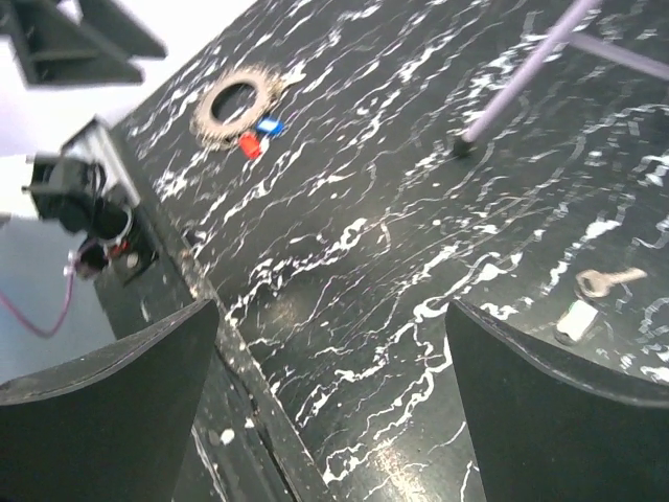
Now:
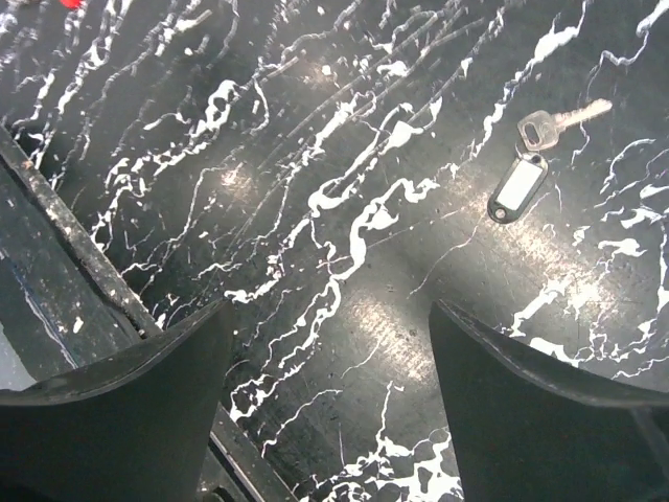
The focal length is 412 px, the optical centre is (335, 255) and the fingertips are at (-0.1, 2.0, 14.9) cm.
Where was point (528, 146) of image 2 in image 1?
[584, 292]
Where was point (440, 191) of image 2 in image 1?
[517, 316]
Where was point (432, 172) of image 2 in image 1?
[511, 301]
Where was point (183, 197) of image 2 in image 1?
[312, 293]
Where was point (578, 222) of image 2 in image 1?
[624, 350]
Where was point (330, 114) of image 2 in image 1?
[437, 252]
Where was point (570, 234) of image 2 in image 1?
[617, 358]
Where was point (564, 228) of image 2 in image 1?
[613, 353]
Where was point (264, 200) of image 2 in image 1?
[379, 305]
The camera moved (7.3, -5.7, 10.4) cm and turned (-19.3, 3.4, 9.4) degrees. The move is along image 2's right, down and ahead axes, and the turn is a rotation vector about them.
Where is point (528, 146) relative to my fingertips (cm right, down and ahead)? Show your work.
Same point in image 1: (584, 292)
Lens distortion: small
Without the rotation = (584, 292) rotated by (19.3, -3.4, -9.4) degrees = (553, 112)
Shift in y = 112 - 146 = -34 px
Pixels from centre = 112 - 255 = -143 px
Depth = (focal length · move down - pixels from centre · move ahead) / shift = (412 · (-5.7) - (-143) · 10.4) / (-34) = (-2348.4 - (-1487.2)) / (-34) = -861.2 / (-34) = 25.3 cm
Right of the camera = (x - centre x) · depth / focal length = (528 - 335) · 25.3 / 412 = 11.9 cm
Down from the camera = (y - centre y) · depth / focal length = (146 - 255) · 25.3 / 412 = -6.7 cm
Offset = (right, down, depth) - fingertips = (11.9, -6.7, 25.3) - (-0.1, 2.0, 14.9) = (12.0, -8.7, 10.4) cm
Would the fingertips close on that exact spot? no
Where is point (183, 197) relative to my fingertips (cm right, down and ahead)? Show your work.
Same point in image 1: (312, 293)
Lens distortion: small
Without the rotation = (312, 293) rotated by (19.3, -3.4, -9.4) degrees = (281, 158)
Shift in x = 281 - 183 = 98 px
Pixels from centre = 281 - 335 = -54 px
Depth = (focal length · move right - pixels from centre · move ahead) / shift = (412 · 7.3 - (-54) · 10.4) / 98 = (3007.6 - (-561.6)) / 98 = 3569.2 / 98 = 36.4 cm
Right of the camera = (x - centre x) · depth / focal length = (183 - 335) · 36.4 / 412 = -13.4 cm
Down from the camera = (y - centre y) · depth / focal length = (197 - 255) · 36.4 / 412 = -5.1 cm
Offset = (right, down, depth) - fingertips = (-13.4, -5.1, 36.4) - (-0.1, 2.0, 14.9) = (-13.3, -7.1, 21.5) cm
Would the fingertips close on that exact spot? no
